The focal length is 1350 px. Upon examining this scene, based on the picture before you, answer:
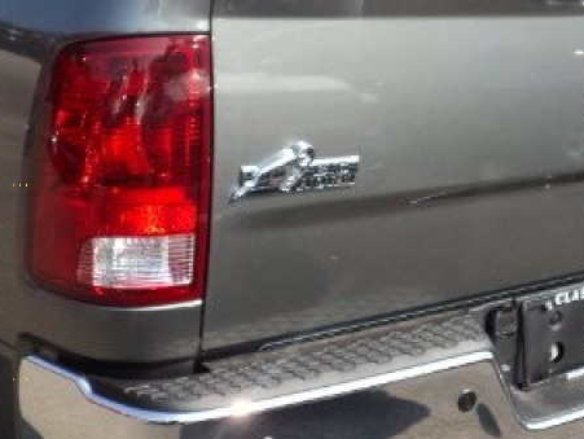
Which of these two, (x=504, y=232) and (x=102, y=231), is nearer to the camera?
(x=102, y=231)

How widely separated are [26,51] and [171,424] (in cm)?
68

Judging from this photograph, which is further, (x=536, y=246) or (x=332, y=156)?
(x=536, y=246)

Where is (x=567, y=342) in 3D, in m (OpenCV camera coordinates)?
(0.61, 0.27, 2.94)

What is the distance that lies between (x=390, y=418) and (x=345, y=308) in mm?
235

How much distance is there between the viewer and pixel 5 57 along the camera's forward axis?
240cm

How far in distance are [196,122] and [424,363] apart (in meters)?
0.64

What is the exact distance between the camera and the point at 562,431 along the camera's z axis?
276cm

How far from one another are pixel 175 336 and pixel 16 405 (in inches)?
13.8

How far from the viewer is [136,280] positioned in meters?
2.34

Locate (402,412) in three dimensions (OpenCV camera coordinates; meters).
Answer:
(0.20, 0.36, 2.49)

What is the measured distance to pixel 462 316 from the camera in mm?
2752

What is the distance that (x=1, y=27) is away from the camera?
2.42 meters

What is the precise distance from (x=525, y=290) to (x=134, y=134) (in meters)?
1.01

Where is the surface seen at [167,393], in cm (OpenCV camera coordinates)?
(-21, 30, 234)

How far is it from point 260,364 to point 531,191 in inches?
28.6

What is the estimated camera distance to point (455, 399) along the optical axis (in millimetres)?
2554

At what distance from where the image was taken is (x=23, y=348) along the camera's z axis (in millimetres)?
2484

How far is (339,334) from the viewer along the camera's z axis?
2.59 metres

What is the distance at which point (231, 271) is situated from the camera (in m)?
2.39

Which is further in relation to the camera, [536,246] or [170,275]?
[536,246]
